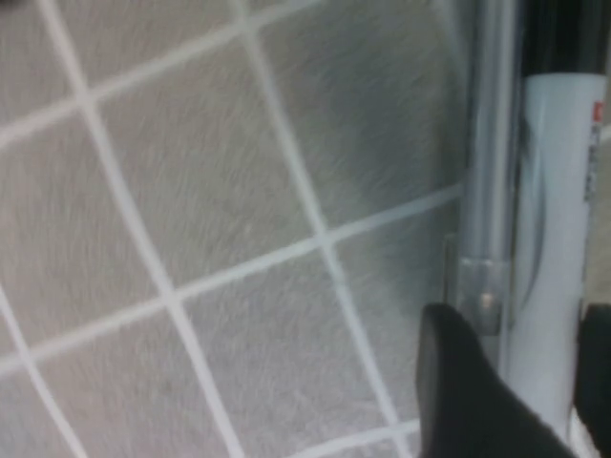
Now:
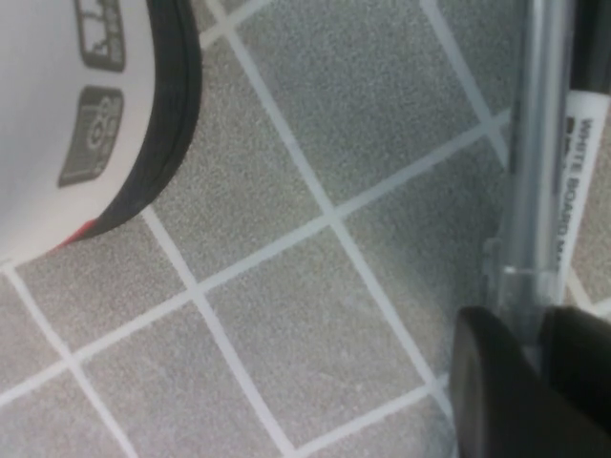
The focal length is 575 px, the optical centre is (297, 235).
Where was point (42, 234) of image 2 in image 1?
out of view
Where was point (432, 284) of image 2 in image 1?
[337, 129]
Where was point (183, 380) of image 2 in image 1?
[60, 204]
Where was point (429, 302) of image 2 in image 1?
[330, 149]
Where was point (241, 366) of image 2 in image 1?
[124, 196]
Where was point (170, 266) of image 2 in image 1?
[61, 73]
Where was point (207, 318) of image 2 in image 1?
[94, 137]
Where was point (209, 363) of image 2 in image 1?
[90, 188]
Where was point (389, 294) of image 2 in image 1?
[291, 134]
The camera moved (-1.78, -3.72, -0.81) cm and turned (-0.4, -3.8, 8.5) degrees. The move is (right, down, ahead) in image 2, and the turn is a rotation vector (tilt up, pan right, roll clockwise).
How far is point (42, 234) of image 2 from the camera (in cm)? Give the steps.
Same point in image 1: out of view, so can't triangulate
Depth by eye ~ 8.9 cm
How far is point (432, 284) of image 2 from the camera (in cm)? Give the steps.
Same point in image 1: (337, 129)
Lens distortion: small
Without the rotation = (337, 129) rotated by (0.4, 3.8, -8.5) degrees = (359, 117)
Shift in y = 117 - 284 = -167 px
Pixels from centre = 117 - 235 = -118 px
Depth = (focal length * move down - pixels from centre * move ahead) / shift = (575 * (-3.72) - (-118) * (-0.81)) / (-167) = (-2139 - 95.58) / (-167) = -2234.58 / (-167) = 13.4 cm
